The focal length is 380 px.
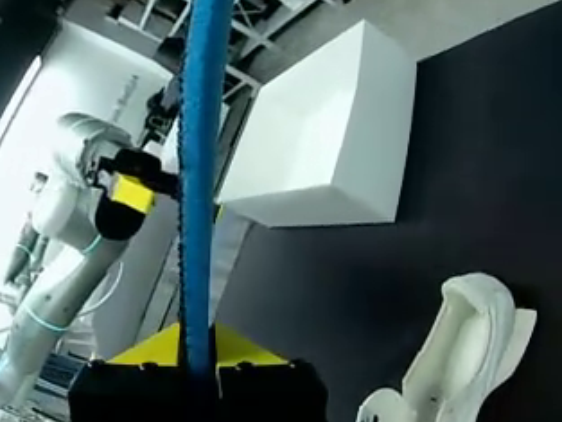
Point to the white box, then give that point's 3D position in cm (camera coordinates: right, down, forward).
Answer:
(324, 131), at (6.6, -11.5, 55.1)

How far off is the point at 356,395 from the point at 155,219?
1.592 meters

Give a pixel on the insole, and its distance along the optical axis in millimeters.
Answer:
(200, 87), 73 millimeters

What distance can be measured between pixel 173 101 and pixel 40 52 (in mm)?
2214

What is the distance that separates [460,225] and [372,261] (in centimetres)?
15.6

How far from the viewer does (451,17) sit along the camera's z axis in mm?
1721

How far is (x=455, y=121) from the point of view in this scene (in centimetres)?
52.2

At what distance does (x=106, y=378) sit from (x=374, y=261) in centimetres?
52.2

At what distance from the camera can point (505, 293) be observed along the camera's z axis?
0.306m

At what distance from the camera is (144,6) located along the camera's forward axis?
4.344 m

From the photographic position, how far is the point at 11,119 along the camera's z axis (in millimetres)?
3730

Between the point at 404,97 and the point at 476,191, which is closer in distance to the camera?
the point at 476,191

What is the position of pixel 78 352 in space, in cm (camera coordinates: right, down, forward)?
(-222.5, 168.2, 364.3)

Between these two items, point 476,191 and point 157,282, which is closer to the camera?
point 476,191

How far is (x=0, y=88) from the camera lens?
142.29 inches

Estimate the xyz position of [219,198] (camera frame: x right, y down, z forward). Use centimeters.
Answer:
(-12.9, -2.7, 79.5)

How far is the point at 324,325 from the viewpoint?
0.591m

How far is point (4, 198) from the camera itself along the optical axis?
12.075 ft

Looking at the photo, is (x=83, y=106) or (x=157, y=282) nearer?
(x=157, y=282)
